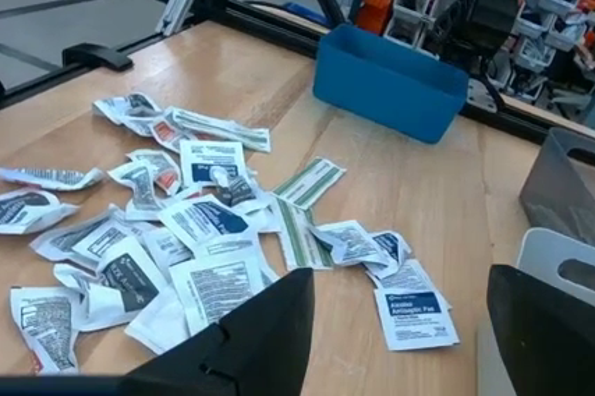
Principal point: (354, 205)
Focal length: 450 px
Estimate where the white packet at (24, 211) is relative to the camera in 3D, returning x, y, z in centimetres with axes x right, y up, z forward.
[-20.6, -0.4, 27.5]
